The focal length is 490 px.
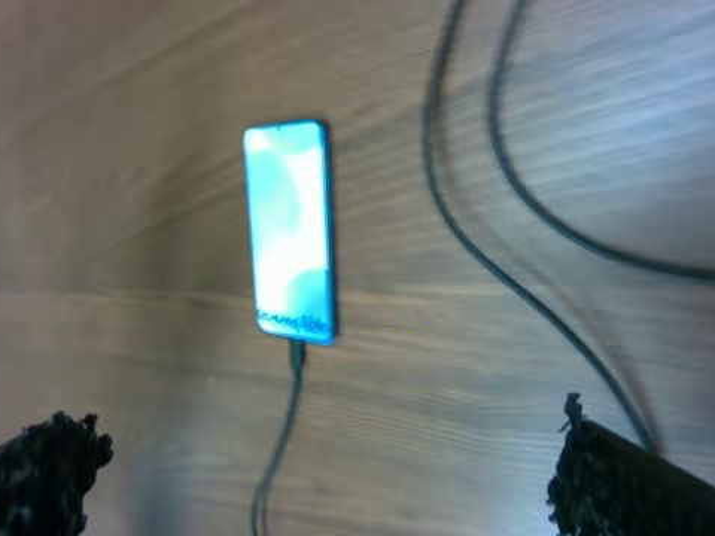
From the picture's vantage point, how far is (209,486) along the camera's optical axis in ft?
1.563

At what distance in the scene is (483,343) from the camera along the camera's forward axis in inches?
11.58

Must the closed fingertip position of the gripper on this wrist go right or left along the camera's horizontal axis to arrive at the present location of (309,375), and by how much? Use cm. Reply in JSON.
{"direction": "left", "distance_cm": 3.3}

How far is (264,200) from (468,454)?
0.741 feet

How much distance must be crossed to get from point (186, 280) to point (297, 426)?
0.546 feet

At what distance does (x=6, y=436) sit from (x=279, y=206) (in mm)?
766

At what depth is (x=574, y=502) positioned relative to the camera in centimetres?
9.3

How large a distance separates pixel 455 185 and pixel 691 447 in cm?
17.9

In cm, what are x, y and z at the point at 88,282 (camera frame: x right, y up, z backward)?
(-31.0, -1.6, -53.8)

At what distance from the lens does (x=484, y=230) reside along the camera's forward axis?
0.282 m

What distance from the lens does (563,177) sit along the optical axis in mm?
255

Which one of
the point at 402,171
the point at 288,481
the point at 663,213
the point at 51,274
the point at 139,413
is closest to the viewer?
the point at 663,213

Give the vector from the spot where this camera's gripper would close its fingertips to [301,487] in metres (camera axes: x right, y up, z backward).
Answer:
(-0.042, -0.149, -0.307)

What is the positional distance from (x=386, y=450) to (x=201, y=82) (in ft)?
1.048

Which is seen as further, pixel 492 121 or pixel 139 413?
pixel 139 413

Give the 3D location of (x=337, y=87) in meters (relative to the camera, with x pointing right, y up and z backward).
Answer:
(-0.014, 0.120, -0.318)

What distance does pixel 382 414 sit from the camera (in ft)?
1.130

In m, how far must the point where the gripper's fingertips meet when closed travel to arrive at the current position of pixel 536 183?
0.211

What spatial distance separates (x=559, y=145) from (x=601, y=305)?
8.6 cm

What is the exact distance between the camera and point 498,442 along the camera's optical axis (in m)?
0.300

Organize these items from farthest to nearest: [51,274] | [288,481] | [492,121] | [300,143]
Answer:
[51,274] > [288,481] > [300,143] > [492,121]

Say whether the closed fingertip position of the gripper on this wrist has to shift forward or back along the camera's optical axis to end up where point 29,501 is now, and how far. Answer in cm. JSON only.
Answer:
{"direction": "back", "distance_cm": 2.3}

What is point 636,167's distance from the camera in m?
0.238

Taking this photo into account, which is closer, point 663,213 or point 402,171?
point 663,213

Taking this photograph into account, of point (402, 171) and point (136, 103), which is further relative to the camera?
point (136, 103)

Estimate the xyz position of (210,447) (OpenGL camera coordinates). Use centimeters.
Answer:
(-14.3, -17.5, -46.3)

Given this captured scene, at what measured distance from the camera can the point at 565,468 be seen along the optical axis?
98 millimetres
